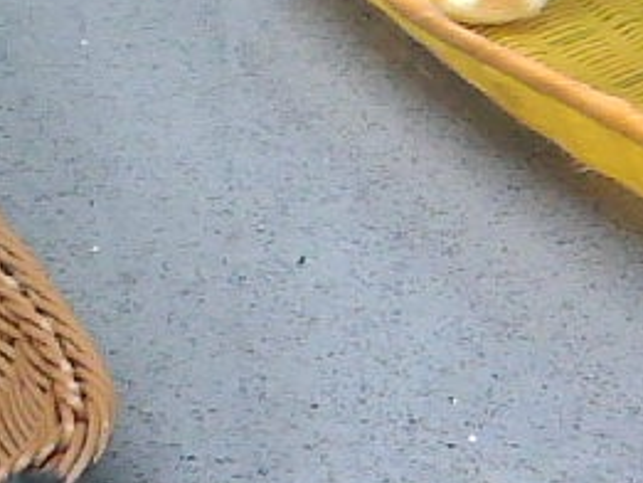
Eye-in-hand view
camera to pixel (x=498, y=72) distance pls
No need to be exact. Use a full sentence.
Relative to the camera, pixel (x=498, y=72) sits at a depth of 19 inches.
the depth at pixel (x=493, y=368)? No need to be exact. Use a full sentence.
From the look of it, pixel (x=493, y=368) is 17 inches from the camera.
How big is the depth gap between pixel (x=161, y=82) and pixel (x=67, y=314)? No need to be exact. Use a full sentence.
Along the depth axis, pixel (x=161, y=82) lies beyond pixel (x=67, y=314) by 9 inches.
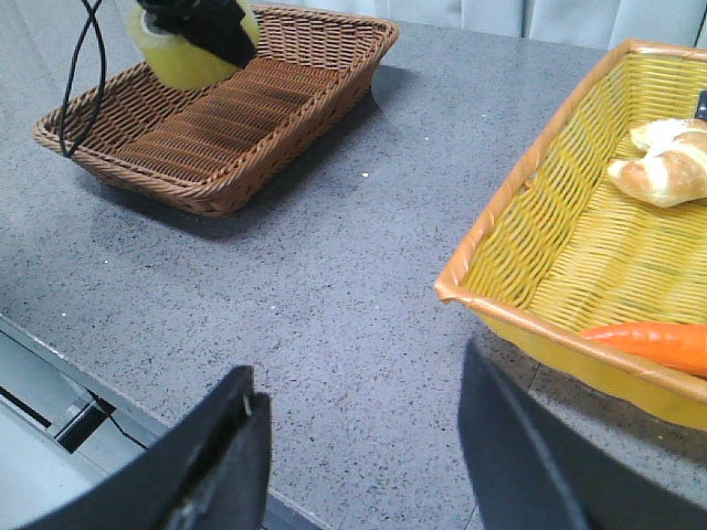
camera to pixel (x=54, y=96) distance pls
No need to be exact. Use a full sentence.
Relative to the camera, pixel (x=54, y=96) sits at a depth of 29 inches.
the depth at pixel (x=612, y=325)? No need to be exact. Use a full sentence.
From the look of it, pixel (x=612, y=325) is 13 inches from the camera.
How big is the depth gap between pixel (x=612, y=268) and pixel (x=218, y=395)? No need to be exact. Use a full sentence.
Along the depth axis, pixel (x=612, y=268) lies beyond pixel (x=218, y=395) by 12 inches.
